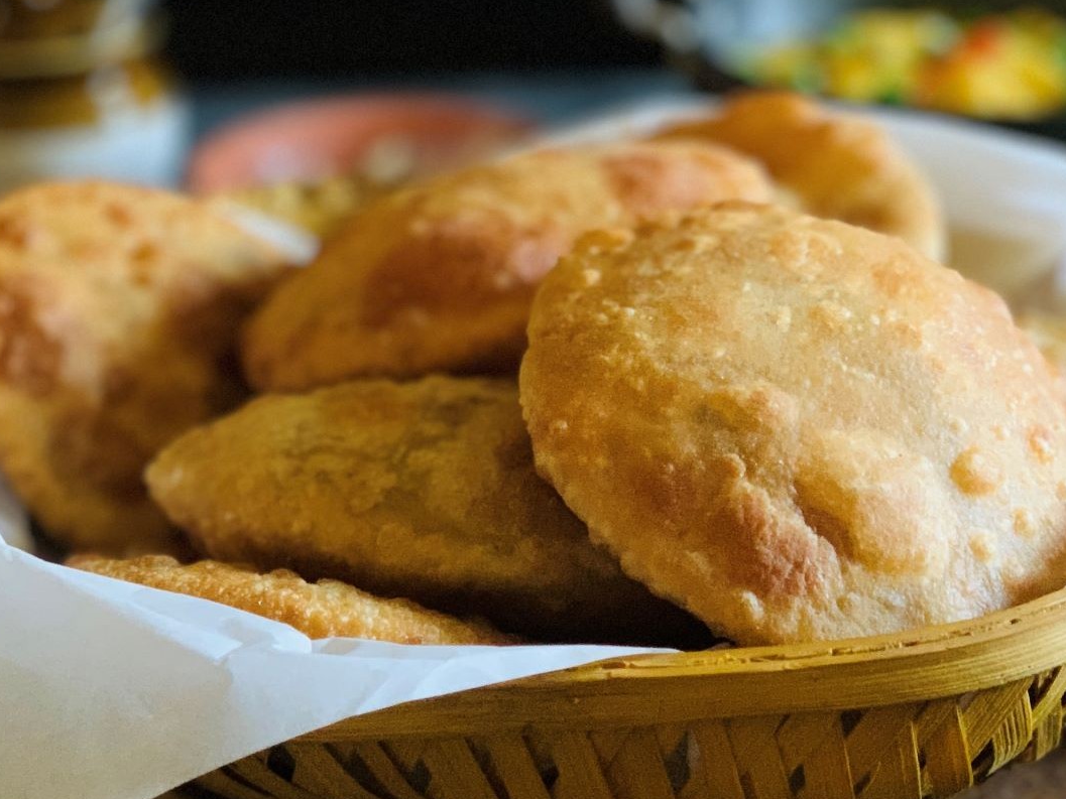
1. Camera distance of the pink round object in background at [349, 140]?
Somewhere near 28.8 in.
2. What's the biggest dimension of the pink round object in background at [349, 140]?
I make the pink round object in background at [349, 140] about 5.1 in.
